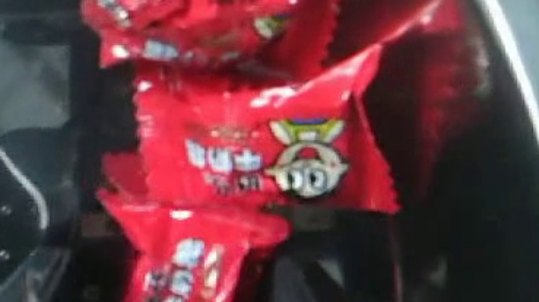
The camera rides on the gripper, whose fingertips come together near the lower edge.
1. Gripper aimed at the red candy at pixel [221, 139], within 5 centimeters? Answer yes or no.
yes
